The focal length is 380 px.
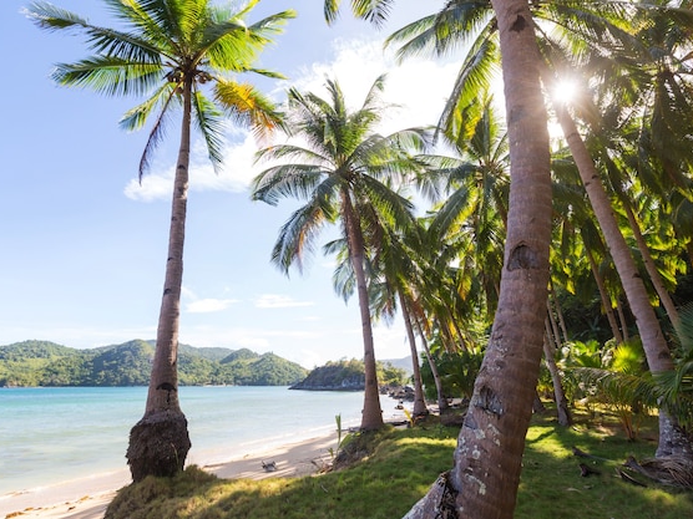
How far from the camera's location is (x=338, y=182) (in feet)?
41.4

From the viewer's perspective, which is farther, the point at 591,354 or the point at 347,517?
the point at 591,354

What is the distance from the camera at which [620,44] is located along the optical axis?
7.55 meters

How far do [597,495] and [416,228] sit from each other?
356 inches

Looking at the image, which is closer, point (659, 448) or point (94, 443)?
point (659, 448)

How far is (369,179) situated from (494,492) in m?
11.8

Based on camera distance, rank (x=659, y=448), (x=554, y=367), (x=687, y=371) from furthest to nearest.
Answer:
(x=554, y=367) > (x=659, y=448) > (x=687, y=371)

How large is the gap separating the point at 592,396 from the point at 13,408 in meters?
67.8

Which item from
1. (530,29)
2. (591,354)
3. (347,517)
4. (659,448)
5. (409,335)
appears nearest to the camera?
(530,29)

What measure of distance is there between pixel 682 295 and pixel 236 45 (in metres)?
33.6

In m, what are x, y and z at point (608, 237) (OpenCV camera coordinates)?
(4.84, -0.42, 6.81)

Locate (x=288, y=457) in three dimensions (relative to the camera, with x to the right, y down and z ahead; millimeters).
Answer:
(-2340, 8055, 15314)

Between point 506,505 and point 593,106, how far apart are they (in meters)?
9.91

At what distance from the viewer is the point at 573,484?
5.92 meters

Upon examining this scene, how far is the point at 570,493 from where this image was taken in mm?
5518

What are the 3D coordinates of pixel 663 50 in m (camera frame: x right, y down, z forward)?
(7.05, -4.65, 8.18)

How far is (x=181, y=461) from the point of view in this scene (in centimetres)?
710

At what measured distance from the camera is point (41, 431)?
91.9 ft

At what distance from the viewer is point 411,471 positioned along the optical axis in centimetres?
673

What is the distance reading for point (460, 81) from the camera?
8158 mm

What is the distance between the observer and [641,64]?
26.3ft

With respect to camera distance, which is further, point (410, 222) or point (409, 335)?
point (409, 335)

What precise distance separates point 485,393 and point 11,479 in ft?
61.8
